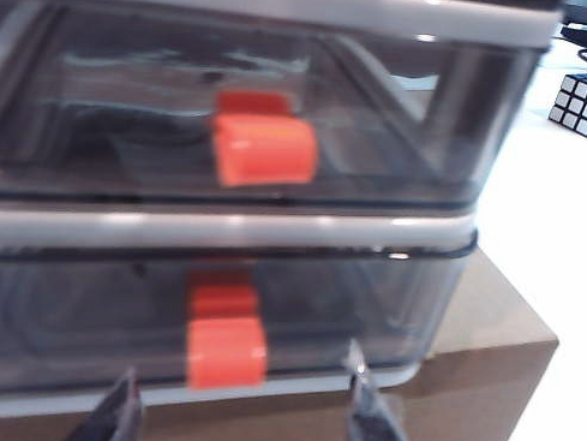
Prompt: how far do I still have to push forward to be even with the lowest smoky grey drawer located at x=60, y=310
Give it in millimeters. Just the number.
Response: 33

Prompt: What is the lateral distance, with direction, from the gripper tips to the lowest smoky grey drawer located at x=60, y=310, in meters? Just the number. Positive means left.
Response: 0.047

